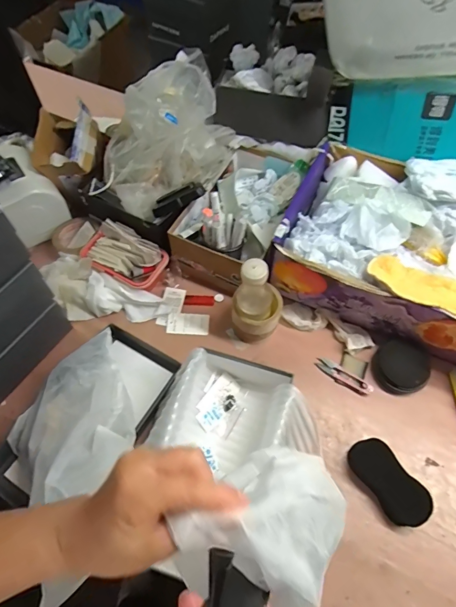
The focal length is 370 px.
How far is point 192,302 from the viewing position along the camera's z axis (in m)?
0.754

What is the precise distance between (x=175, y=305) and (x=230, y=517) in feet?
1.741

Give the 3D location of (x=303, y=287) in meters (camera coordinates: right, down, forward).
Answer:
(0.139, -0.029, 0.686)

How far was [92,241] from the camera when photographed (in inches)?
29.98

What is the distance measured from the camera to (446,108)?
2.120 feet

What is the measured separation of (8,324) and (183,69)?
0.581 meters

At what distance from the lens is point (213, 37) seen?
2.871 ft

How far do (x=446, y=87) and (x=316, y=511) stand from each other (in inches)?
26.64

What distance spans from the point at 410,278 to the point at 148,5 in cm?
94.7

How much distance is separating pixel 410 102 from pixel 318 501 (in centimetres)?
67.1

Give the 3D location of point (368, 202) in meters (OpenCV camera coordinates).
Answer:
(0.247, -0.177, 0.656)

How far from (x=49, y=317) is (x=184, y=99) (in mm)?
492

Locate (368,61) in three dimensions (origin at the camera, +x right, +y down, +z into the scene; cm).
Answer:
(23.4, -40.2, 62.0)

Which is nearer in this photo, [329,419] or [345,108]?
[329,419]

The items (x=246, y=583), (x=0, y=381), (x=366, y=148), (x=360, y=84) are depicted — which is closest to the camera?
(x=246, y=583)

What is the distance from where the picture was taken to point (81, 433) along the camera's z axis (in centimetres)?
51.0

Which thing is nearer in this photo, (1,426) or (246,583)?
(246,583)

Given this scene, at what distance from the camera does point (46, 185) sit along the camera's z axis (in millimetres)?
737

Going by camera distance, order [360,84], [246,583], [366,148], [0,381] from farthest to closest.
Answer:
[366,148] → [360,84] → [0,381] → [246,583]

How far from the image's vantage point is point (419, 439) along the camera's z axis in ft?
2.009

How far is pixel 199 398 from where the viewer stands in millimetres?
618

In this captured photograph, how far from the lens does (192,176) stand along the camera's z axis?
0.778m

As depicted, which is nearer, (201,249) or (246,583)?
(246,583)
